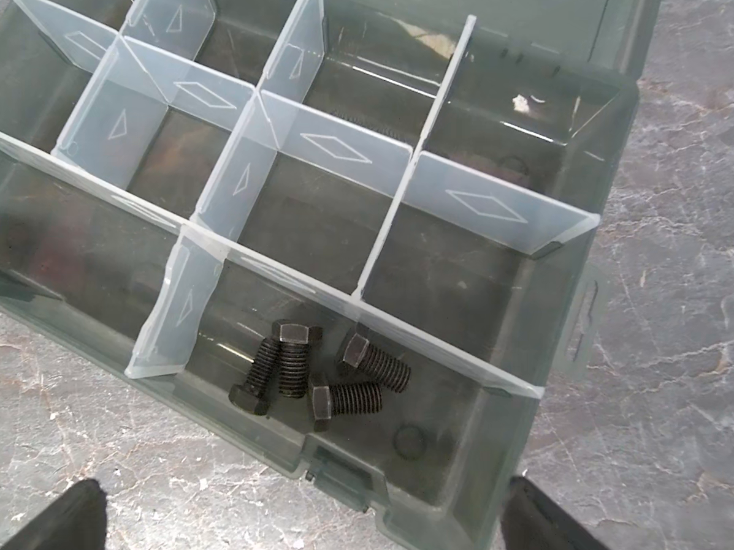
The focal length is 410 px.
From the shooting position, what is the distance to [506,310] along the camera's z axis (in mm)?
216

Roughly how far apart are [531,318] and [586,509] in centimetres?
8.6

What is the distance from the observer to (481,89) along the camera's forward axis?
222mm

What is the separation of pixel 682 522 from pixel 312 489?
16.3 centimetres

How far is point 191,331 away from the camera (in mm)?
193

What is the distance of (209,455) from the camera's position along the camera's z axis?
19.6 centimetres

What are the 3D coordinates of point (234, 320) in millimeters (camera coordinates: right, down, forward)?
(-70, 22, 206)

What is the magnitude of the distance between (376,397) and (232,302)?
0.09 meters

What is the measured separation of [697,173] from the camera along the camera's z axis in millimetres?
239

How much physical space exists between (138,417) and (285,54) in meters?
0.18

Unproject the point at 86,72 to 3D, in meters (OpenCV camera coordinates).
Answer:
(-0.172, -0.116, 0.228)

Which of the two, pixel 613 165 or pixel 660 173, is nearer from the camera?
pixel 613 165

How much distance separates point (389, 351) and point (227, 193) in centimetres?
10.5

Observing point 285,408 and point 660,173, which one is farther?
point 660,173

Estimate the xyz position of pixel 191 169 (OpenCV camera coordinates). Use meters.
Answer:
(-0.101, -0.056, 0.222)

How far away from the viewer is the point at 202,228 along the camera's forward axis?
0.16m

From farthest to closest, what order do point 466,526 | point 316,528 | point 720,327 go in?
1. point 720,327
2. point 316,528
3. point 466,526

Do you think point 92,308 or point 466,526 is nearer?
point 466,526

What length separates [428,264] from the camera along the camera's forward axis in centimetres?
21.8

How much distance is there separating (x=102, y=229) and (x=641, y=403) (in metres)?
0.29

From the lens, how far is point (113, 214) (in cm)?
21.4

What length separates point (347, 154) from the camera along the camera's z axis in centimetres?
19.4

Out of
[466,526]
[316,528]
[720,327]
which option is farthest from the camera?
[720,327]
